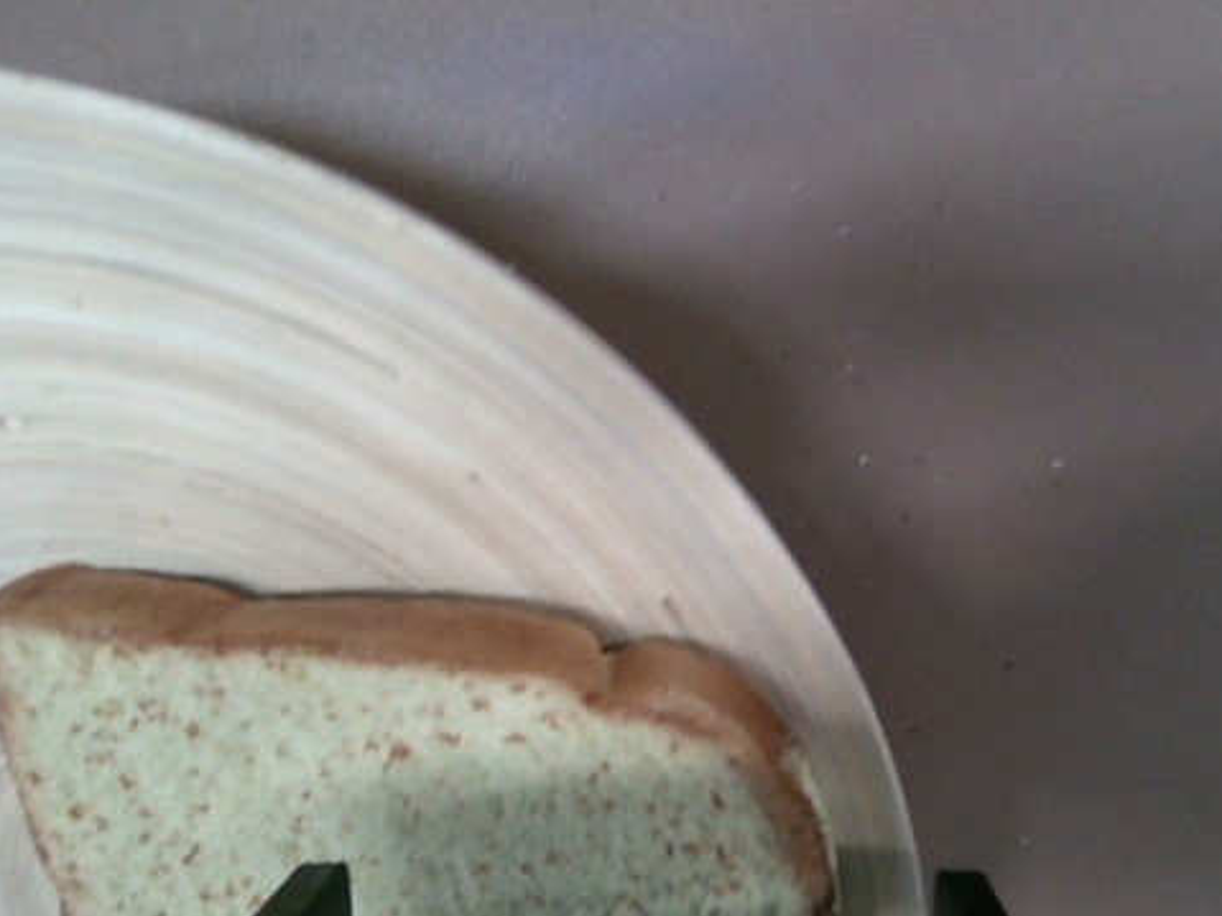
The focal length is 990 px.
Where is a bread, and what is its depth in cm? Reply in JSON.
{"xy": [575, 833], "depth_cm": 15.3}
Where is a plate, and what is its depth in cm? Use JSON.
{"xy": [184, 350], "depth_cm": 15.0}
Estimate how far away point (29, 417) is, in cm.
15.9
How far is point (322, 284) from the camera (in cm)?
13.9
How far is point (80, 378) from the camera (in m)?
0.155
